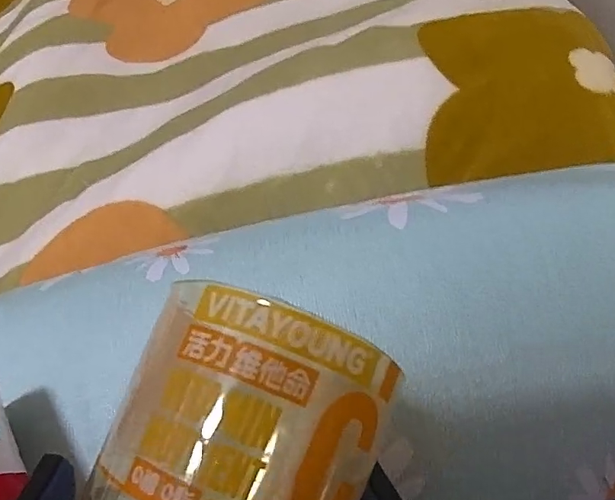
Say which is nearer to the lens: the surface at (428, 139) or the surface at (8, 109).
The surface at (428, 139).
Who's farther from the camera here, the surface at (331, 2) or the surface at (1, 332)?
The surface at (331, 2).
Is the separation between the surface at (542, 275) and the camera under 27 centimetres?
Yep.
Of the surface at (30, 333) and the surface at (318, 396), which lies nearer to the camera?
The surface at (318, 396).
Could you tell me how far apart the surface at (318, 396) and the surface at (331, 2) really are? A rough figure will do. Say it as you would aloud.
Fifty-two centimetres.
Work out how far the surface at (8, 109) is from the surface at (542, 275). A rough figure will do. Say it as you would aloud.
Fifty-seven centimetres.
